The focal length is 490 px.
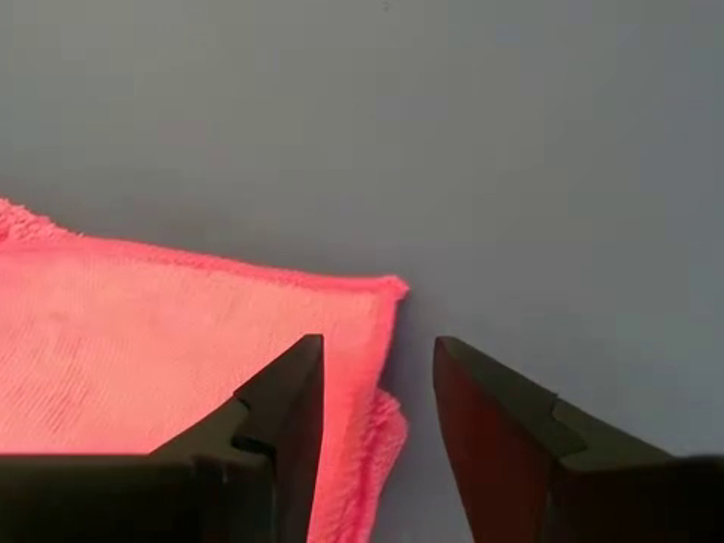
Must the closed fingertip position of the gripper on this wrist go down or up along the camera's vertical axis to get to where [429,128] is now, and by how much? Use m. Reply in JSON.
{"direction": "up", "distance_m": 0.061}

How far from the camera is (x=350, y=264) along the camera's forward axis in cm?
14.5

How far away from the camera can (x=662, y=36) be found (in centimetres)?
13.2

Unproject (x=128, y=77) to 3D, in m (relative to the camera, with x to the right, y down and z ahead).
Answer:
(-0.086, -0.071, 0.173)

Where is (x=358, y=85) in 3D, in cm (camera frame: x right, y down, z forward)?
(-0.1, -5.8, 15.1)

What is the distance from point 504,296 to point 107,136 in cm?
14.8

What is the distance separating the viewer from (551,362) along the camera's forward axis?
12.9 centimetres

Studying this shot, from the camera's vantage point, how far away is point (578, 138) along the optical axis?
0.439 feet

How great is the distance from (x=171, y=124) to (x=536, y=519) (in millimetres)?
159

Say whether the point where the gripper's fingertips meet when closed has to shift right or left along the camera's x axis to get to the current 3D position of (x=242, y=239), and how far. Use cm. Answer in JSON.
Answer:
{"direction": "left", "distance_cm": 4.2}

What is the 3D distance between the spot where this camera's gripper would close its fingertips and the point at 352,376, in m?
0.026

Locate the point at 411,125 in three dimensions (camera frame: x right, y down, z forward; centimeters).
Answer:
(1.4, -4.3, 14.5)

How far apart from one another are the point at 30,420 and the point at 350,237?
11.5cm

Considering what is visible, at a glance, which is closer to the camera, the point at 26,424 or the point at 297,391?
the point at 297,391

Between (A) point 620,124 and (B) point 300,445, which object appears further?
(A) point 620,124

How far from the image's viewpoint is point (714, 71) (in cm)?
12.8

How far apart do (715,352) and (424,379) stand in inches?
2.74

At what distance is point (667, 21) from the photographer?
0.433 ft

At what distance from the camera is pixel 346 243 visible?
14.6 centimetres

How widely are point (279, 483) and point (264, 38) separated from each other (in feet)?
0.480

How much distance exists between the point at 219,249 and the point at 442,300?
0.073m

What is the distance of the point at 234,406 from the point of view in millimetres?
70

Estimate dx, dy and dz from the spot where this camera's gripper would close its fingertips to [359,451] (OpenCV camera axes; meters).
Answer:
(-0.005, 0.029, 0.020)

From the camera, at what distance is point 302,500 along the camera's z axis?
80 mm
